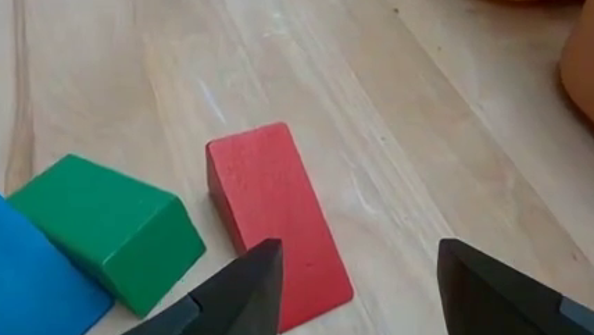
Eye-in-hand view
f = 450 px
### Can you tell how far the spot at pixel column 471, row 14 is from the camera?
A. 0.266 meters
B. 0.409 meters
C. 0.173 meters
A.

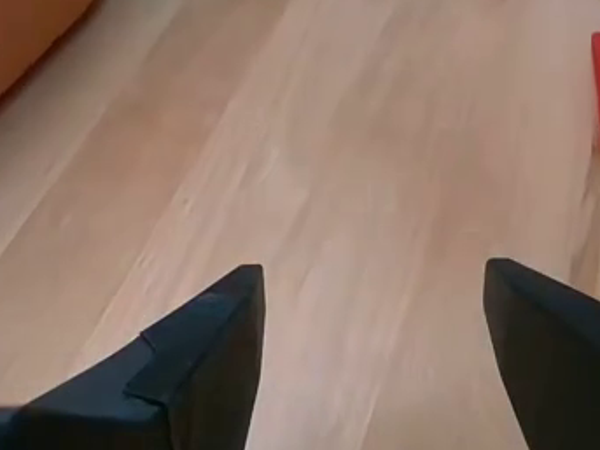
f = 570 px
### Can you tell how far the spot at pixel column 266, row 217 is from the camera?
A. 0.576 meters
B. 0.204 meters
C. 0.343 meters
B.

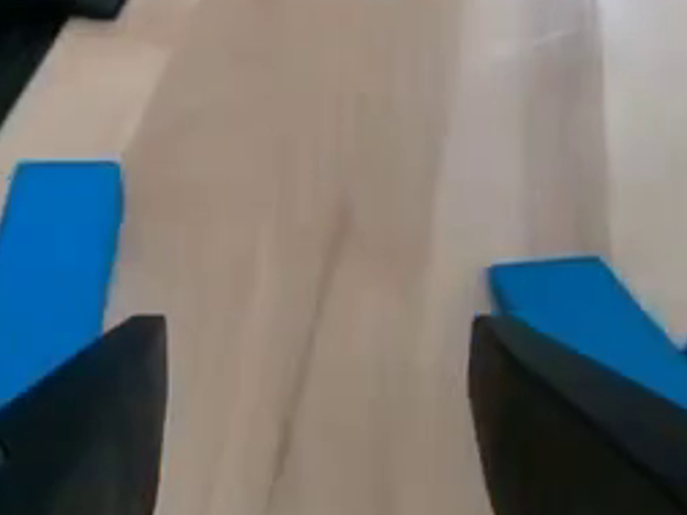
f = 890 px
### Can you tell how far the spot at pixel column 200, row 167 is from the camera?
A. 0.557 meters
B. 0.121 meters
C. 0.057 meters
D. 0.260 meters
D.

